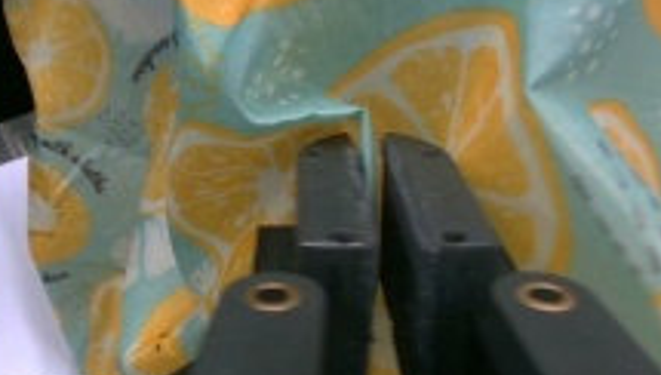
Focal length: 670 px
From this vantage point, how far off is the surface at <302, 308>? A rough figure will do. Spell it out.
seven centimetres

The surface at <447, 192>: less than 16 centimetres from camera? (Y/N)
Y

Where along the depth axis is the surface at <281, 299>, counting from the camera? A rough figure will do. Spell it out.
seven centimetres

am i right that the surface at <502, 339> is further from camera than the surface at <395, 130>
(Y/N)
N

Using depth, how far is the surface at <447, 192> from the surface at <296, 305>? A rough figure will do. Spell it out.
three centimetres

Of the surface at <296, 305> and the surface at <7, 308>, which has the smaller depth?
the surface at <296, 305>

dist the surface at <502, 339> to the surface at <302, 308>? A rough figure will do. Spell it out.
two centimetres

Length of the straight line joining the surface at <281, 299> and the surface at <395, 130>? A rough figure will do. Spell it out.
six centimetres

